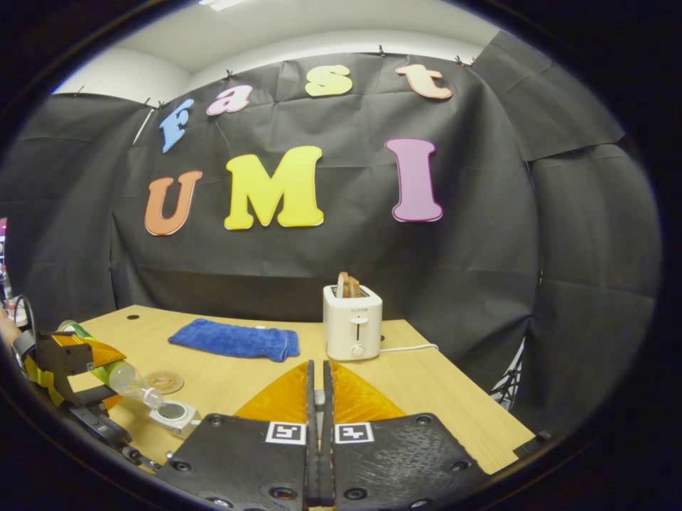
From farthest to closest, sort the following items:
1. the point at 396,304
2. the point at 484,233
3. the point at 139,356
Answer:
the point at 396,304 → the point at 484,233 → the point at 139,356

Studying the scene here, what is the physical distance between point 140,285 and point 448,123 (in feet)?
4.961

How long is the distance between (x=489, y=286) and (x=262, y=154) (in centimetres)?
90.7

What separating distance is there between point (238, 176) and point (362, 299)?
65.4 centimetres

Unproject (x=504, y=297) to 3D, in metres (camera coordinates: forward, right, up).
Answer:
(0.604, 0.527, -0.131)

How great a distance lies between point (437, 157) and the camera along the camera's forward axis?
0.617m

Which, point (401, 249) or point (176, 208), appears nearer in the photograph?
point (401, 249)

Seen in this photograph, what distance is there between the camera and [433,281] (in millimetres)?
685

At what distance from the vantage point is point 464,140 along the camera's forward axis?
1.993 ft

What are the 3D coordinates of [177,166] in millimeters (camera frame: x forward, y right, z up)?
(791, -711, 485)

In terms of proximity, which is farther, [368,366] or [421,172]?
[421,172]

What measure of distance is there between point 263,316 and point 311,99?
962 millimetres

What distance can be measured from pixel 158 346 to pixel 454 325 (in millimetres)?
899

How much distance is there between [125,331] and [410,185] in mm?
1066

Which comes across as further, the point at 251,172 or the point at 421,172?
the point at 251,172

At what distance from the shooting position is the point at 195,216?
0.767 m

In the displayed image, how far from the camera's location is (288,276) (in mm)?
732

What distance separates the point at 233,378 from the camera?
0.374 meters

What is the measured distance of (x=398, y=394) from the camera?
339 millimetres

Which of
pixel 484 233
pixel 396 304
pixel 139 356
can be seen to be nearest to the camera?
pixel 139 356

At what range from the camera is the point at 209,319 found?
0.747 metres

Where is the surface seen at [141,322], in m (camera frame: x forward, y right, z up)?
(0.596, -0.737, -0.266)

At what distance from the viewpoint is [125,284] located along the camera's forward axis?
2.635 feet
